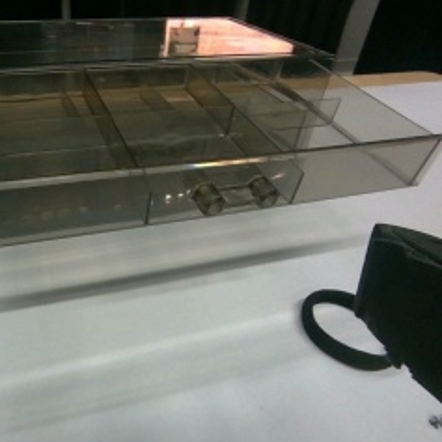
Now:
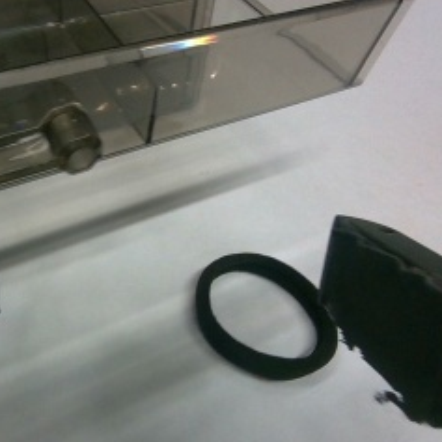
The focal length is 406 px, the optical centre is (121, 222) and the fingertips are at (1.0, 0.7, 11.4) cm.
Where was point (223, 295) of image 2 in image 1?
[323, 315]
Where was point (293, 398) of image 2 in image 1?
[374, 382]
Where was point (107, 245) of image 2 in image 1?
[236, 276]
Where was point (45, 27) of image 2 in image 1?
[218, 136]
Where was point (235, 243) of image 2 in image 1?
[326, 284]
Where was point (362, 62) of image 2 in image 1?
[417, 172]
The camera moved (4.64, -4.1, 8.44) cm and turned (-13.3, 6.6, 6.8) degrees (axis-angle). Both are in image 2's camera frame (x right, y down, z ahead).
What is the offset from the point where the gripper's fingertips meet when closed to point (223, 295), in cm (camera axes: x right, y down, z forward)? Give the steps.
Same point in image 1: (323, 315)
Lens distortion: small
Without the rotation = (323, 315) rotated by (13.3, -6.6, -6.8) degrees = (268, 197)
Shift in y = 197 - 295 = -98 px
Pixels from centre = 197 - 222 = -25 px
Depth = (focal length * move down - pixels from centre * move ahead) / shift = (406 * (-4.1) - (-25) * 8.44) / (-98) = (-1664.6 - (-211)) / (-98) = -1453.6 / (-98) = 14.8 cm
Right of the camera = (x - centre x) * depth / focal length = (223 - 121) * 14.8 / 406 = 3.7 cm
Down from the camera = (y - centre y) * depth / focal length = (295 - 222) * 14.8 / 406 = 2.7 cm
Offset = (right, down, depth) - fingertips = (3.7, 2.7, 14.8) - (1.0, 0.7, 11.4) = (2.7, 2.0, 3.4) cm
Between the fingers? no
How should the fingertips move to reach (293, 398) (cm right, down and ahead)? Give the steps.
Same point in image 1: (374, 382)
Lens distortion: small
Without the rotation = (374, 382) rotated by (13.3, -6.6, -6.8) degrees = (312, 250)
Shift in y = 250 - 398 = -148 px
Pixels from centre = 250 - 222 = 28 px
Depth = (focal length * move down - pixels from centre * move ahead) / shift = (406 * (-4.1) - 28 * 8.44) / (-148) = (-1664.6 - 236.32) / (-148) = -1900.92 / (-148) = 12.8 cm
Right of the camera = (x - centre x) * depth / focal length = (293 - 121) * 12.8 / 406 = 5.4 cm
Down from the camera = (y - centre y) * depth / focal length = (398 - 222) * 12.8 / 406 = 5.5 cm
Offset = (right, down, depth) - fingertips = (5.4, 5.5, 12.8) - (1.0, 0.7, 11.4) = (4.4, 4.8, 1.4) cm
Between the fingers? no
